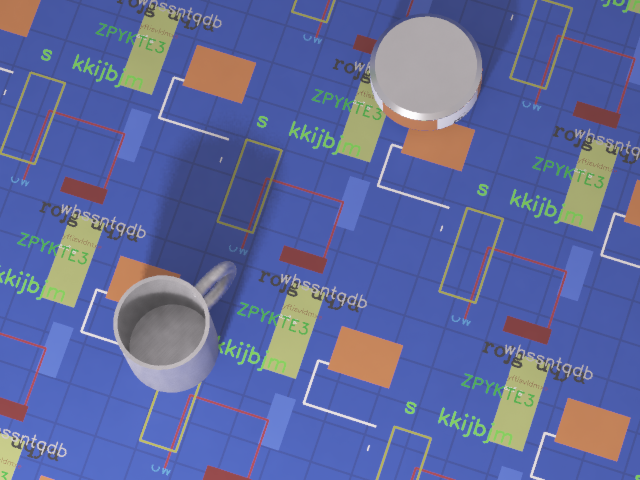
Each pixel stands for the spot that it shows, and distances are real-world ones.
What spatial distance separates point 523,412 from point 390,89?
262 millimetres

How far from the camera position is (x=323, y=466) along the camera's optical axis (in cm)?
194.7

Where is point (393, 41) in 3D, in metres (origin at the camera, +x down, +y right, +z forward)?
(-0.150, 0.056, 1.992)

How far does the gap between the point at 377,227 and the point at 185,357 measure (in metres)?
0.175

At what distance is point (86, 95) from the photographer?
6.653 ft

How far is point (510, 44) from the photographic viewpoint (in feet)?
6.641

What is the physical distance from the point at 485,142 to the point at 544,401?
205 millimetres

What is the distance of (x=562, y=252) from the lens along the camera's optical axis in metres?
1.981

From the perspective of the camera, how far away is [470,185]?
1.997 metres

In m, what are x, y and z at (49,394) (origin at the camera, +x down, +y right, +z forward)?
(0.115, -0.202, 1.970)

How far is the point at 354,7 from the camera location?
6.683 feet

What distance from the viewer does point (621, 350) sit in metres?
1.960

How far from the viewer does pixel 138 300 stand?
76.13 inches

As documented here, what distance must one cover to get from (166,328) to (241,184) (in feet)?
0.411
